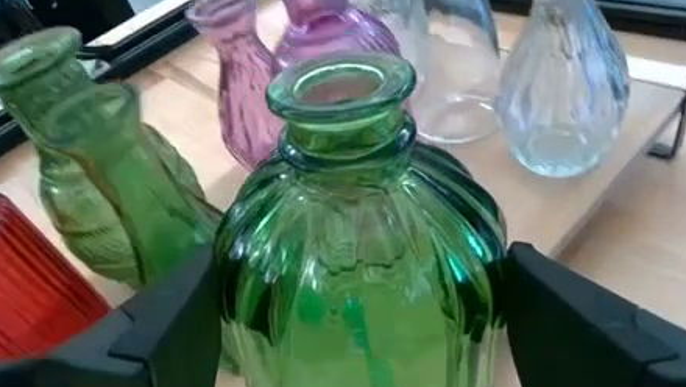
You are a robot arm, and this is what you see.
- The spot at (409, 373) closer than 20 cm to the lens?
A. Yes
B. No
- A.
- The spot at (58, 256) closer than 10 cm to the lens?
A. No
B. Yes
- A.
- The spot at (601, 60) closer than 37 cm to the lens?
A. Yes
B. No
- A.
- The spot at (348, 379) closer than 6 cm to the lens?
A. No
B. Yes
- A.
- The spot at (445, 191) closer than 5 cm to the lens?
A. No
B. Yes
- A.
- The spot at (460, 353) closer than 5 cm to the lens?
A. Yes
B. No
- B.
